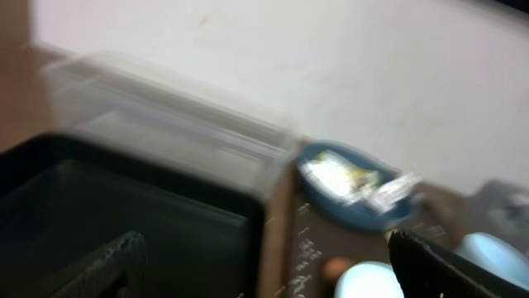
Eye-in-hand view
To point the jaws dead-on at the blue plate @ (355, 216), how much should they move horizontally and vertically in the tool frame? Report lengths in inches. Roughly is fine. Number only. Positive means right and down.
[5, 7]
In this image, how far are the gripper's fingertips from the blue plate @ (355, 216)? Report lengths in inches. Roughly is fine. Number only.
13
